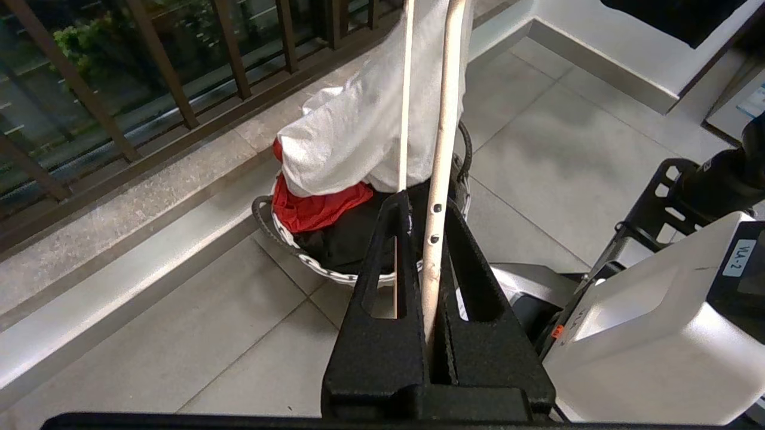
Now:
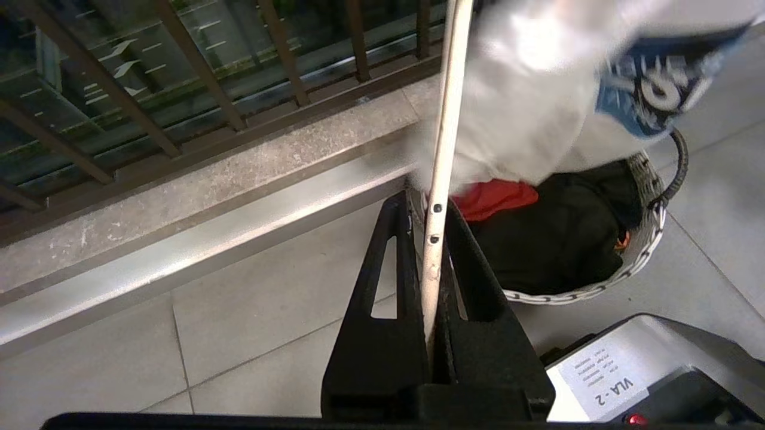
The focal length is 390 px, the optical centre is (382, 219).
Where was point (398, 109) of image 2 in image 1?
[235, 147]
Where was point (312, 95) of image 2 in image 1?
[142, 149]
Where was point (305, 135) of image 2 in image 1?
[144, 190]
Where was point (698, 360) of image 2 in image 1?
[524, 286]
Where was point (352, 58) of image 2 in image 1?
[176, 109]
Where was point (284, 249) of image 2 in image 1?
[151, 316]
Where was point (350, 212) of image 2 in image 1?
[215, 259]
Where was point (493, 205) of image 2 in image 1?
[338, 208]
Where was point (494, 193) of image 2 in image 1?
[336, 198]
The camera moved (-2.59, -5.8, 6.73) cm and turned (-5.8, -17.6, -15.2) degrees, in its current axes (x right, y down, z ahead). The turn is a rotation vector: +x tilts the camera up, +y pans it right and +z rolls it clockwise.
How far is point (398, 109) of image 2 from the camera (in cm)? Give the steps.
Match in image 1: (235, 147)
Lens distortion: small
Without the rotation = (235, 147) rotated by (5.8, 17.6, 15.2) degrees = (386, 91)
Parallax in y = 91 - 109 = -18 px
Pixels from centre = 91 - 219 = -128 px
Depth = (focal length * move down - pixels from centre * move ahead) / parallax = (390 * (-5.8) - (-128) * 6.73) / (-18) = (-2262 - (-861.44)) / (-18) = -1400.56 / (-18) = 77.8 cm
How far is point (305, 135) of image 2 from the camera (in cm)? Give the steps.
Match in image 1: (144, 190)
Lens distortion: small
Without the rotation = (144, 190) rotated by (5.8, 17.6, 15.2) degrees = (301, 115)
Parallax in y = 115 - 135 = -20 px
Pixels from centre = 115 - 219 = -104 px
Depth = (focal length * move down - pixels from centre * move ahead) / parallax = (390 * (-5.8) - (-104) * 6.73) / (-20) = (-2262 - (-699.92)) / (-20) = -1562.08 / (-20) = 78.1 cm
